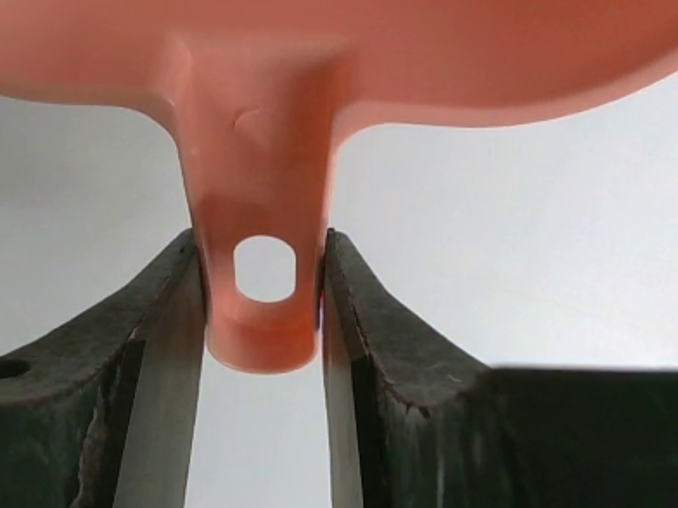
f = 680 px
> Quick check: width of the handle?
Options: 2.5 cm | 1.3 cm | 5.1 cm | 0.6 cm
2.5 cm
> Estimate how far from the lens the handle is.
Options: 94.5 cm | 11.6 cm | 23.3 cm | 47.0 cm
11.6 cm
